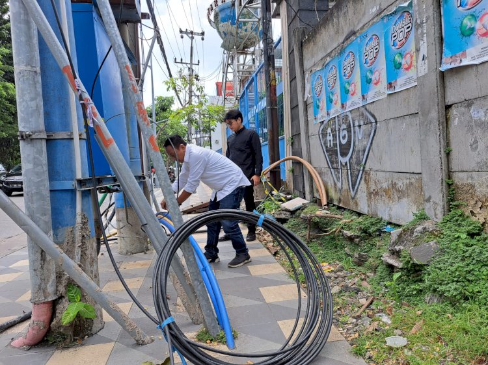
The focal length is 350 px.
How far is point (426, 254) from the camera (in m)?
2.69
